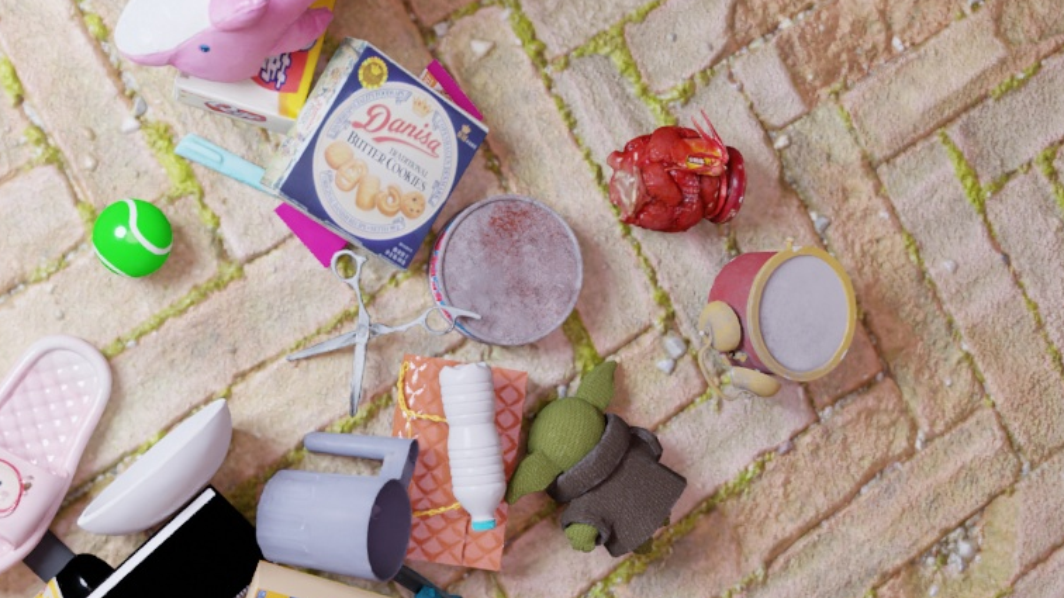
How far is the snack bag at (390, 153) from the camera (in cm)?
111.9
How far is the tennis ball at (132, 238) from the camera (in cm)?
106.2
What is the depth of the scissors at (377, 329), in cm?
110.0
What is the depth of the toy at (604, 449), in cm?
112.3
